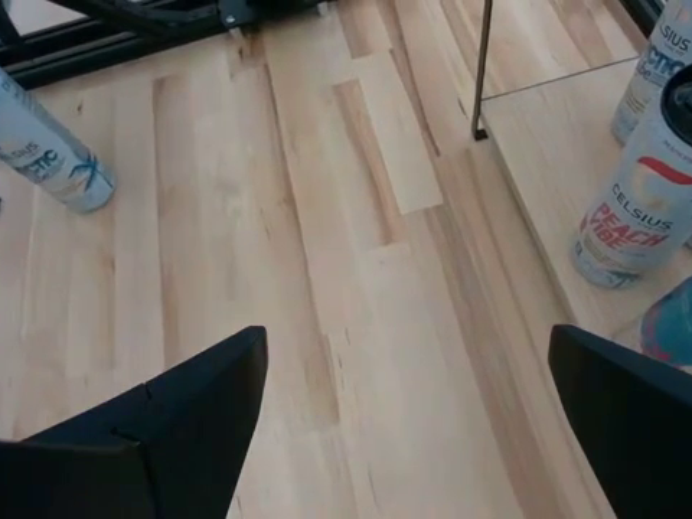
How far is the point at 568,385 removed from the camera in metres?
0.10

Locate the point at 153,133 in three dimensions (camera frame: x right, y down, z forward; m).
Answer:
(-0.210, -0.138, 0.524)

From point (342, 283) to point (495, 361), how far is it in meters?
0.14

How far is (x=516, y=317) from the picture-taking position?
0.37 meters

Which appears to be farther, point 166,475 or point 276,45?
point 276,45

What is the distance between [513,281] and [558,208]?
0.07m

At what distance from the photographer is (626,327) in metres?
0.29

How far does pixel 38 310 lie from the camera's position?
45.6 centimetres

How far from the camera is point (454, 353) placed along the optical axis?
0.37 metres

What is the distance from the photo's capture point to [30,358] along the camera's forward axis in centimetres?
43.6

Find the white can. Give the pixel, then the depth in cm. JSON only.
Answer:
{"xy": [35, 144], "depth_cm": 41.2}

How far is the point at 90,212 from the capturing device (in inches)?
19.40

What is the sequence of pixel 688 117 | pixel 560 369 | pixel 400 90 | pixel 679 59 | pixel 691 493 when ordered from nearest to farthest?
pixel 691 493 < pixel 560 369 < pixel 688 117 < pixel 679 59 < pixel 400 90

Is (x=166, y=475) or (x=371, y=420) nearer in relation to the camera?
(x=166, y=475)

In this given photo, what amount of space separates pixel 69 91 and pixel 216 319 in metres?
0.37

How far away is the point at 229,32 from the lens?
57.0 centimetres

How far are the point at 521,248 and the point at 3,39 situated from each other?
478 millimetres

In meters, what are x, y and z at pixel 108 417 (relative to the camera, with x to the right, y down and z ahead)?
(-0.032, 0.022, 0.065)
